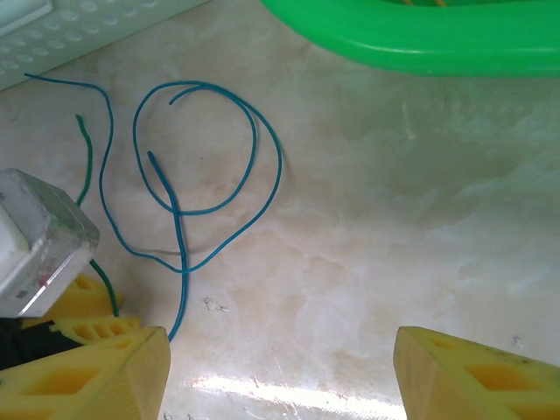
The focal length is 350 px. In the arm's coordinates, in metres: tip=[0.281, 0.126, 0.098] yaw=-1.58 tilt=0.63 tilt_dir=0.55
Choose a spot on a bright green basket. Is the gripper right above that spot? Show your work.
Bright green basket: pixel (423, 37)
Spot straight below the gripper: (343, 294)
Error right in the picture: about 0.037 m
Error up in the picture: about 0.073 m
Picture right, in the arm's axes = (cos(yaw), sin(yaw)) = (cos(-1.58), sin(-1.58)) = (-0.009, -1.000)
Picture up, in the arm's axes = (-sin(yaw), cos(yaw)) = (1.000, -0.009)
Move = error right * picture right + error up * picture up = 0.037 * (-0.009, -1.000) + 0.073 * (1.000, -0.009) = (0.073, -0.038) m
Target = tip + move = (0.281, 0.126) + (0.073, -0.038) = (0.354, 0.088) m
Length of the move = sqrt(0.073^2 + (-0.038)^2) = 0.082 m
Lined up (within 0.02 m)? 0.082 >= 0.02, so no
